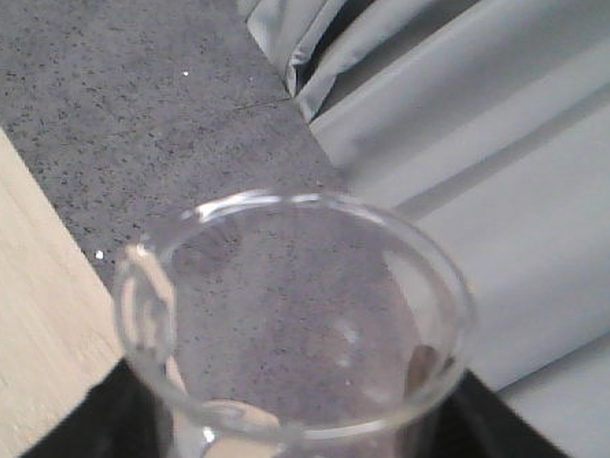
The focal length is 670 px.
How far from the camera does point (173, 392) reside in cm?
6.9

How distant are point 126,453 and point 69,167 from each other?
0.292m

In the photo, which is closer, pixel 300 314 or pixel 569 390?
pixel 300 314

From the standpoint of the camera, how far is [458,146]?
1.917ft

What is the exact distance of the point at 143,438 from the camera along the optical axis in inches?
3.91

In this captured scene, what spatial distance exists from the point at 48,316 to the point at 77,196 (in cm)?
9.0

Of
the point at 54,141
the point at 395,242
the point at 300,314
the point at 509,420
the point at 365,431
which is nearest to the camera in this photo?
the point at 365,431

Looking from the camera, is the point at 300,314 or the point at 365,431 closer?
the point at 365,431

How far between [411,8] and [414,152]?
0.128 meters

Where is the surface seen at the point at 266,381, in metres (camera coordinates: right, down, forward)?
(-0.007, 0.028, 0.124)

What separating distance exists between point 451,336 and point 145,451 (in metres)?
0.066

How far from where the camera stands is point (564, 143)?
564mm

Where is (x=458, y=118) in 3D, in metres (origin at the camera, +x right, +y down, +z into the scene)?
(0.132, -0.095, 0.578)

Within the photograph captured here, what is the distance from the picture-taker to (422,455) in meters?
0.108

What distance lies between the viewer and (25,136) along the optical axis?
0.345m

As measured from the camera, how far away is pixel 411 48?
1.842 ft

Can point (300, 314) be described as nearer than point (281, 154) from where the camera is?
Yes

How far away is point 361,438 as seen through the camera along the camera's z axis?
6.2cm

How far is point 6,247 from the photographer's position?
0.282 meters

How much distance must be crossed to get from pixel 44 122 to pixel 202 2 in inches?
10.00

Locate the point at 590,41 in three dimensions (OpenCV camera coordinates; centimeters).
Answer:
(22.1, -14.5, 52.6)

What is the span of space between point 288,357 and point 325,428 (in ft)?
0.198

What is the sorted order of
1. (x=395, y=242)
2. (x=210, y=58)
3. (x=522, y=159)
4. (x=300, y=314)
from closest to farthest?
(x=300, y=314)
(x=395, y=242)
(x=210, y=58)
(x=522, y=159)
